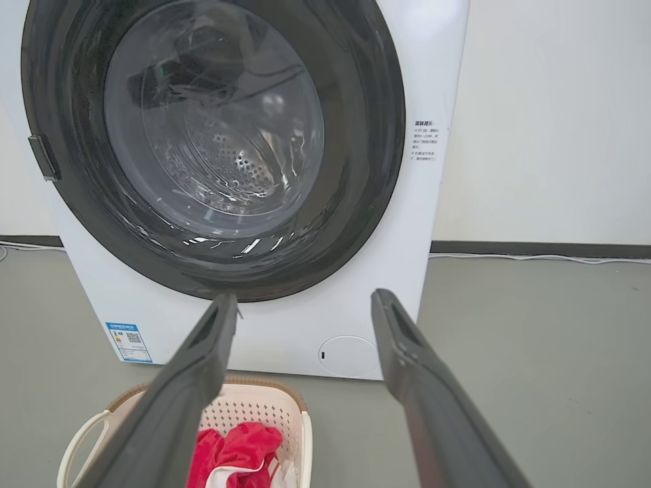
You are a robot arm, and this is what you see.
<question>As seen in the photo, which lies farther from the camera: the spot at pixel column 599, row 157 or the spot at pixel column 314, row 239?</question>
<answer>the spot at pixel column 599, row 157</answer>
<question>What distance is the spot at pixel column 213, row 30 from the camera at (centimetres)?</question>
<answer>roughly 42.6 centimeters</answer>
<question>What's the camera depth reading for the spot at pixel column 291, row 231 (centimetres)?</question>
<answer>roughly 50.0 centimeters</answer>
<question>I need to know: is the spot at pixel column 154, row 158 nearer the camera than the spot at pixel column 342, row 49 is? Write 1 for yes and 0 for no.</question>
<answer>0</answer>
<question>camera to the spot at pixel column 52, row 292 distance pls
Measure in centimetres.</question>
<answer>roughly 100.0 centimeters</answer>
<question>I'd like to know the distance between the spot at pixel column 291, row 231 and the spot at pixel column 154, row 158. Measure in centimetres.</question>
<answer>roughly 24.7 centimeters</answer>
